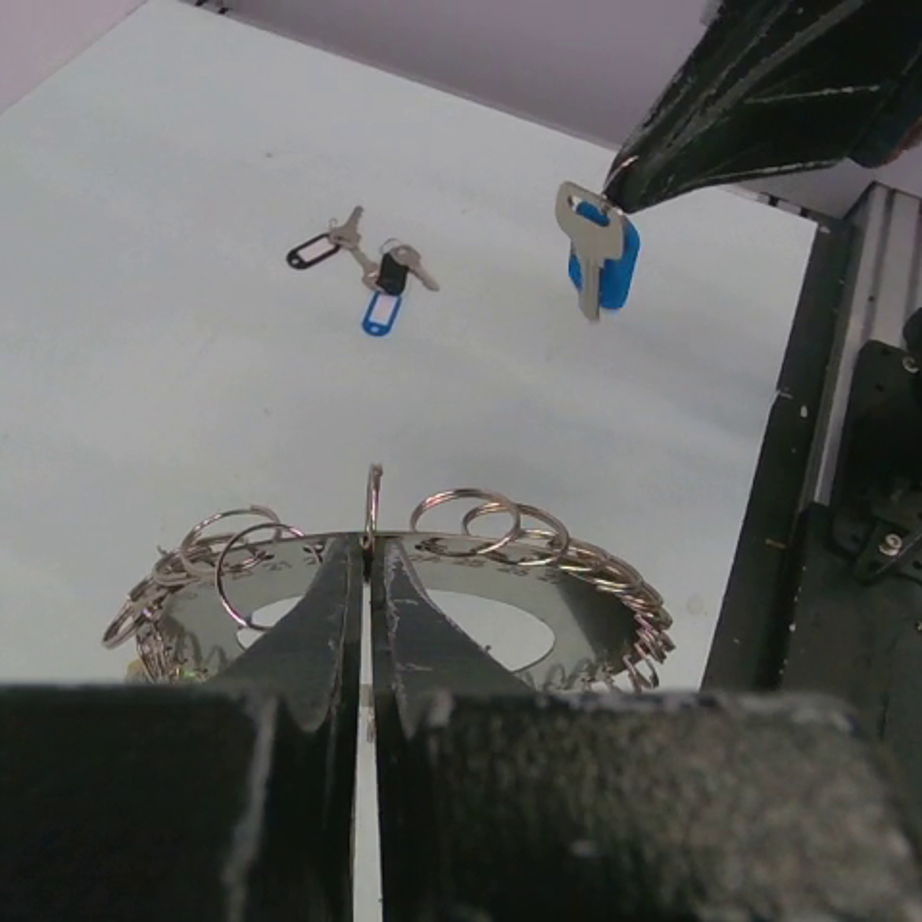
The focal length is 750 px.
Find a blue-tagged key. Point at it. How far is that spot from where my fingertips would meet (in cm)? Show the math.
Where the fingertips would meet: pixel (366, 556), depth: about 14.9 cm
Blue-tagged key: pixel (606, 241), depth: about 20.9 cm
Forward = object depth - fingertip depth = 20.9 - 14.9 = 6.0 cm
Right of the fingertips: about 6.6 cm
Down from the fingertips: about -8.1 cm
Total distance = sqrt(forward^2 + right^2 + down^2) = sqrt(6.0^2 + 6.6^2 + (-8.1)^2) = 12.0 cm
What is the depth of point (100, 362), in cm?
53.9
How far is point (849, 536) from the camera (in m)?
0.49
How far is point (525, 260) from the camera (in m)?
0.62
